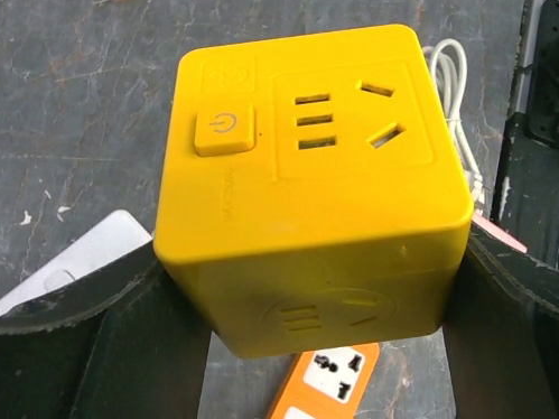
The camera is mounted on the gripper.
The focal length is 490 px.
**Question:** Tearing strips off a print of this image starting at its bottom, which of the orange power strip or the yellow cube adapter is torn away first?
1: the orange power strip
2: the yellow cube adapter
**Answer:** 1

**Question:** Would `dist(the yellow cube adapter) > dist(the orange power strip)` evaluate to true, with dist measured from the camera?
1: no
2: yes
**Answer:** 1

